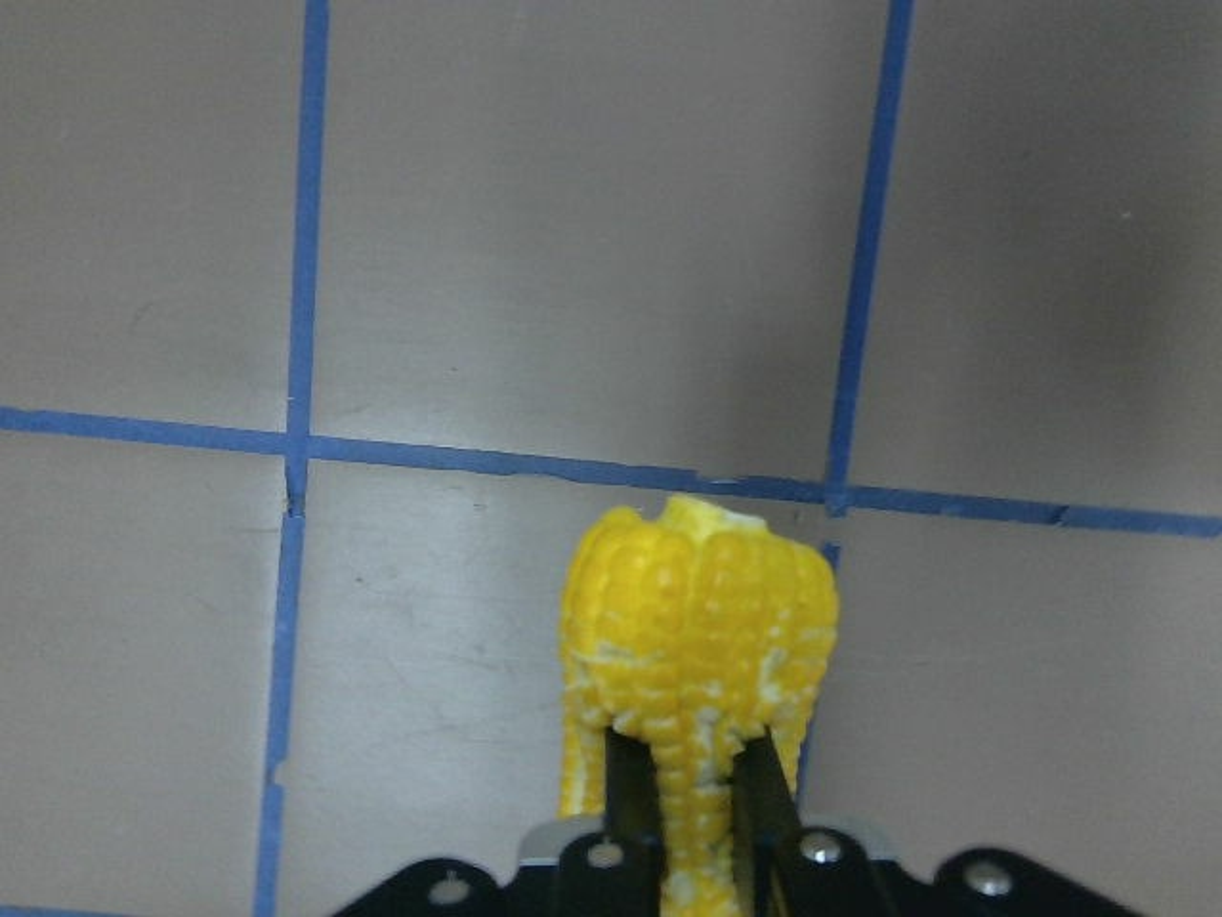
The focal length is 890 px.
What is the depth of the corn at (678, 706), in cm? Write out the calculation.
Actual size ≈ 4.2 cm
Edges: (564, 676), (800, 740)
Apparent size = √((800 - 564)² + (740 - 676)²) = 245 px
Depth = focal length × actual size / apparent size = 890 × 4.2 / 245 = 15.3 cm
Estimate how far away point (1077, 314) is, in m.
0.382
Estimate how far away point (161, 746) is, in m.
0.402
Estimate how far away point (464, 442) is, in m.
0.386
